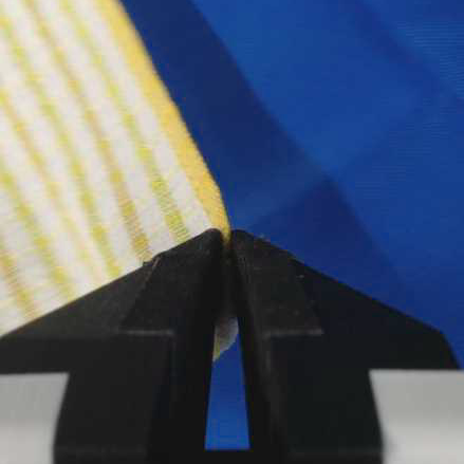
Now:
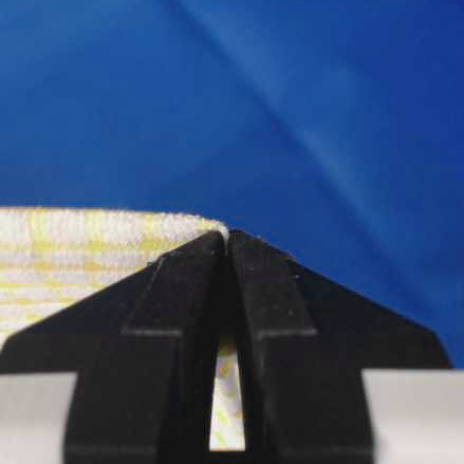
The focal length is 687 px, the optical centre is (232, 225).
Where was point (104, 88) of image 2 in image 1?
out of view
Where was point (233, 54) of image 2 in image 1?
out of view
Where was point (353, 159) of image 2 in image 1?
out of view
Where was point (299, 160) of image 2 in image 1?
out of view
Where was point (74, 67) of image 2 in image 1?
out of view
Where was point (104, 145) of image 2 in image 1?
out of view
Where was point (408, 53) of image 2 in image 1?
out of view
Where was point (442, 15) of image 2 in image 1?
out of view
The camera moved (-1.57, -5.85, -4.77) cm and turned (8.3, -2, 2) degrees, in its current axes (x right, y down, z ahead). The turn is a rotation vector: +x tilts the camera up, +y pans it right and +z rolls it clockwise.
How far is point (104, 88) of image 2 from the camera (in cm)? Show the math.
In image 1: out of view, so can't triangulate
Estimated depth ≈ 37.5 cm
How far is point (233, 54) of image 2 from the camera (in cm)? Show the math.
In image 1: out of view, so can't triangulate
Estimated depth ≈ 38.0 cm
